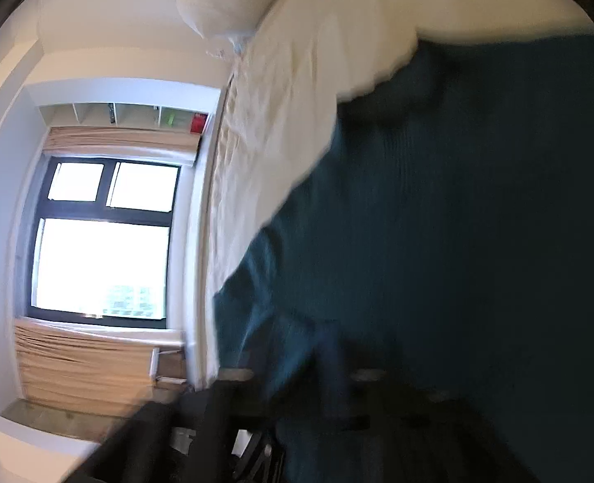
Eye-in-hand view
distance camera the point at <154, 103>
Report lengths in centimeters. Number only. 172.3
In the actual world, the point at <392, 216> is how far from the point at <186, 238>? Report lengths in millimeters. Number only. 2424
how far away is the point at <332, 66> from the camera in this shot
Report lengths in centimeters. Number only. 22.6
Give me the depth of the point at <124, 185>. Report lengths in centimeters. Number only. 216.1
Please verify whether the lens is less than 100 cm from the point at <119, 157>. No
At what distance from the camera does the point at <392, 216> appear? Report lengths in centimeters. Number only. 13.4
